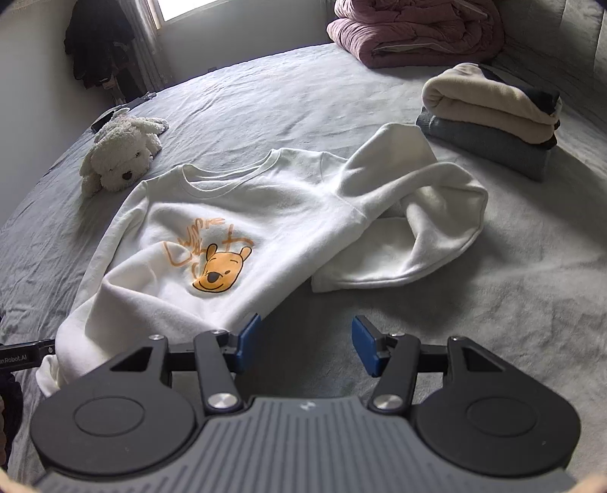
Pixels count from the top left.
[request] What depth does the camera see the spot at <260, 261> at? Round it. Say it as you would aloud.
[reply] twenty-four centimetres
[request] How far off is the plush dog at <121, 152> from whoever took this picture? Round it. Say it as you would aloud.
[reply] forty centimetres
[request] What distance is there between the spot at <162, 71> and the spot at <454, 84>? Round it. Say it as you would aloud.
[reply] two hundred forty-four centimetres
[request] farther from camera: the spot at <217, 134> or the spot at <162, 71>?
[reply] the spot at <162, 71>
